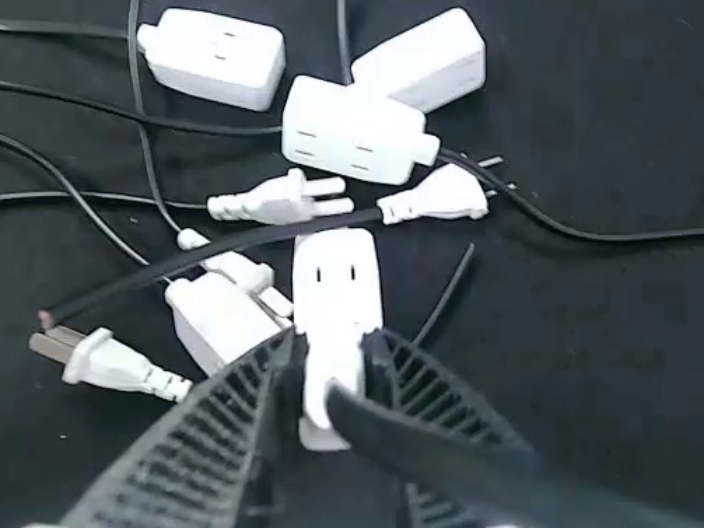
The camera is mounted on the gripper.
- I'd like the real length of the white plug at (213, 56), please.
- 0.060 m
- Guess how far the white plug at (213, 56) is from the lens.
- 0.254 m
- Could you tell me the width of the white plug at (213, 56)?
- 0.034 m
